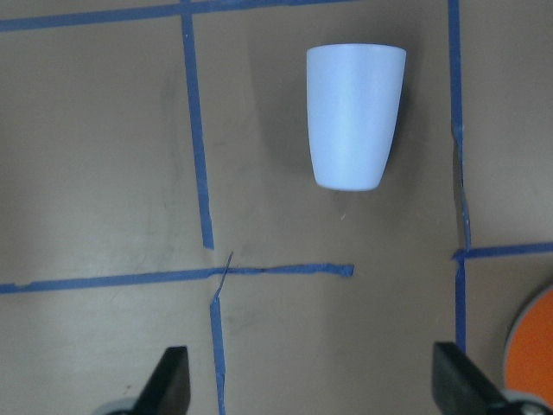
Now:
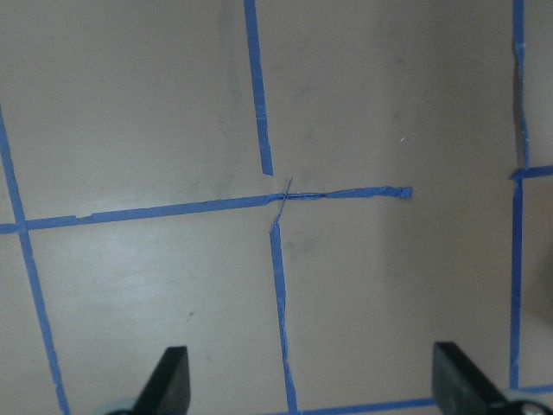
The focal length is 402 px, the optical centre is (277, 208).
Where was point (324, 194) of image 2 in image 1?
[265, 270]
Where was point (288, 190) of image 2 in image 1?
[228, 264]
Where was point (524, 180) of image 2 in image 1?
[466, 260]
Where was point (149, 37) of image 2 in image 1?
[93, 113]
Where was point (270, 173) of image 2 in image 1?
[211, 247]
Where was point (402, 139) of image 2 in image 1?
[343, 217]
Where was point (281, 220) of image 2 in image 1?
[221, 294]
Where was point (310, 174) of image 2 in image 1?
[251, 249]
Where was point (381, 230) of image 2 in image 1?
[323, 306]
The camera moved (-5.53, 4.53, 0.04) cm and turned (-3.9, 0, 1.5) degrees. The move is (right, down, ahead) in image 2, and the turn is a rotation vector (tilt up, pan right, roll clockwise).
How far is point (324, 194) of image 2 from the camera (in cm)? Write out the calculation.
Match in image 1: (265, 270)
Lens distortion: small
Without the rotation = (265, 270) rotated by (3.9, 0, -1.5) degrees = (266, 243)
Shift in x = 266 - 324 = -58 px
Pixels from centre = 266 - 277 = -11 px
Depth = (focal length * move right - pixels from centre * move ahead) / shift = (402 * (-5.53) - (-11) * 0.04) / (-58) = (-2223.06 - (-0.44)) / (-58) = -2222.62 / (-58) = 38.3 cm
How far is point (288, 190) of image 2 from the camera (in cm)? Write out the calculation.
Match in image 1: (228, 264)
Lens distortion: small
Without the rotation = (228, 264) rotated by (3.9, 0, -1.5) degrees = (229, 238)
Shift in x = 229 - 288 = -59 px
Pixels from centre = 229 - 277 = -48 px
Depth = (focal length * move right - pixels from centre * move ahead) / shift = (402 * (-5.53) - (-48) * 0.04) / (-59) = (-2223.06 - (-1.92)) / (-59) = -2221.14 / (-59) = 37.6 cm
